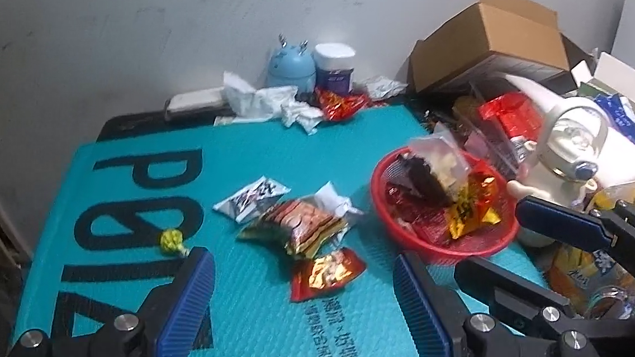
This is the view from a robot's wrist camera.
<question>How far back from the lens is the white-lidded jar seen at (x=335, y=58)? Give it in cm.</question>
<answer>57.2 cm</answer>
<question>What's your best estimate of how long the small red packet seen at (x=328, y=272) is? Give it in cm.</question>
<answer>7.5 cm</answer>
